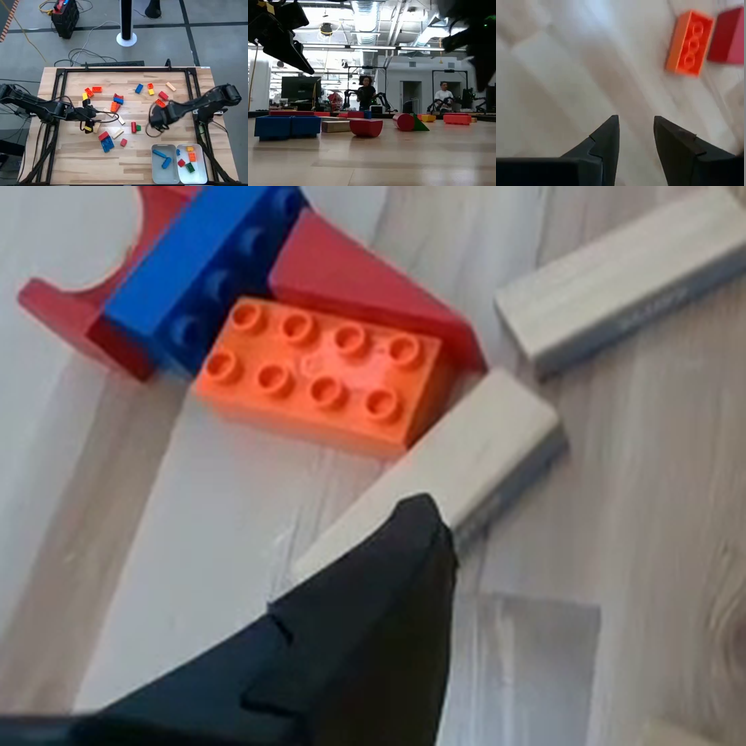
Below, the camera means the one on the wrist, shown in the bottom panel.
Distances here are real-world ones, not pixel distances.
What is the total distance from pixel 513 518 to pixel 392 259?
95mm

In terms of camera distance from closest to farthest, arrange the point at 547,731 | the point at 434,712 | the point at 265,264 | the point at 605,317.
the point at 434,712
the point at 547,731
the point at 605,317
the point at 265,264

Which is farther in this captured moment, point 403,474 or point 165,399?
point 165,399

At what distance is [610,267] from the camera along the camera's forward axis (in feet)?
0.767

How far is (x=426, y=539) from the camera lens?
9.4 cm

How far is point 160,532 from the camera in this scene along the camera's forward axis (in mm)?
261

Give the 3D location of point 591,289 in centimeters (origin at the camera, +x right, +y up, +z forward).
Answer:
(6.0, 4.9, 23.3)

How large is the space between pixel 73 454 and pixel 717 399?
0.619ft

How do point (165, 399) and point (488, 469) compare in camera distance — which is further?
point (165, 399)

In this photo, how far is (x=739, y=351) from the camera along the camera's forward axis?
22.9 centimetres

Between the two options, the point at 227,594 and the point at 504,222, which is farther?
the point at 504,222

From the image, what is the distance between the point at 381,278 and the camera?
0.778 feet

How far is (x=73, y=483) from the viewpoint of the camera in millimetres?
276

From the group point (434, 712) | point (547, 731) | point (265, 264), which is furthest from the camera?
point (265, 264)

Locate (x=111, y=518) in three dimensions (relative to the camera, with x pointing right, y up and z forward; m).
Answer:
(-0.072, -0.014, 0.267)

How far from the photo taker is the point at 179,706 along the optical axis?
0.211 ft

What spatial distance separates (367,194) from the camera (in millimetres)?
288

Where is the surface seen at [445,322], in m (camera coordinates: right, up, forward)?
(0.019, 0.038, 0.228)

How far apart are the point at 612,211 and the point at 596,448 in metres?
0.081

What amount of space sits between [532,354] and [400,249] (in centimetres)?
6.8

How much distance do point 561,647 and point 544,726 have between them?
0.019 metres

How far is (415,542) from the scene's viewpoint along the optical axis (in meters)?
0.093

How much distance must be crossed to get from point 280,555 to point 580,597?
82mm
